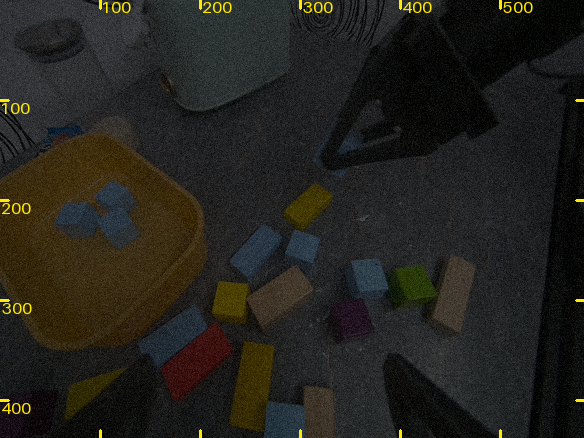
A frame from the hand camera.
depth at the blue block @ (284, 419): 0.183 meters
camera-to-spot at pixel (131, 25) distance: 0.299 meters
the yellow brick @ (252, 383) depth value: 0.207 meters
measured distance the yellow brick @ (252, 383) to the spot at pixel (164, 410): 0.081 meters
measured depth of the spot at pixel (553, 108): 0.450 meters
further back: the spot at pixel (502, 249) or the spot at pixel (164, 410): the spot at pixel (502, 249)
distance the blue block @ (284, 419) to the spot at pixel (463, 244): 0.264 meters
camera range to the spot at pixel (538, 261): 0.298 meters
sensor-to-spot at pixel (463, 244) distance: 0.306 meters
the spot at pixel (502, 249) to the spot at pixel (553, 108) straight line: 0.315 meters
